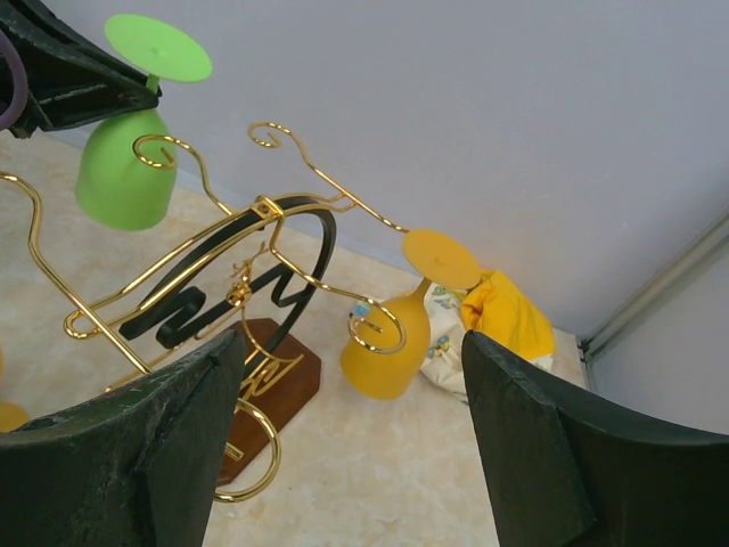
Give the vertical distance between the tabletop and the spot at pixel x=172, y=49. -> 0.328m
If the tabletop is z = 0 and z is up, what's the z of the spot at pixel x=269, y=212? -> 0.290m
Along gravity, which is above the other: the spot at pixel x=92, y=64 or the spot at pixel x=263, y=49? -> The spot at pixel x=92, y=64
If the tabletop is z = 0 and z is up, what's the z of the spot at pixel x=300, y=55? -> 0.257m
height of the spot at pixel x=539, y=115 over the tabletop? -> 0.304m
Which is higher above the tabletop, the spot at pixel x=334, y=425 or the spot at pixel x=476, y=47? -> The spot at pixel x=476, y=47
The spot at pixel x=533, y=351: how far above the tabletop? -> 0.053m
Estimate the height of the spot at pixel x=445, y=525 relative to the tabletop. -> 0.000m
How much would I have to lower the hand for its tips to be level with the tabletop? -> 0.369m
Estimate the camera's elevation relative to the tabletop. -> 0.484m
